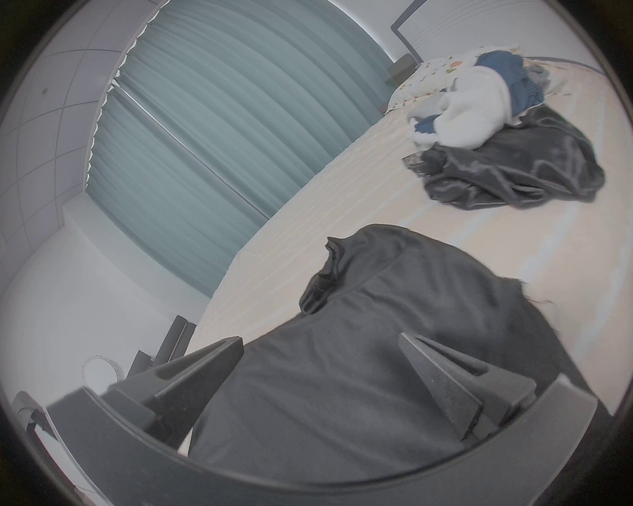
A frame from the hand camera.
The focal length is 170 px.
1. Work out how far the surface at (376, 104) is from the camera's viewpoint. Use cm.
Around 105.1 centimetres.
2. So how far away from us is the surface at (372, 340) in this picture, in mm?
Somewhere near 147 millimetres.
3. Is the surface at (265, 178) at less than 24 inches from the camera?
nope
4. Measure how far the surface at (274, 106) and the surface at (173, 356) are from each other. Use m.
Around 2.722 metres, point to point.
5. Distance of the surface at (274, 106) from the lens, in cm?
Close to 102.7 centimetres.
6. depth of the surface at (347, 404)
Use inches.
I'd say 4.8 inches.
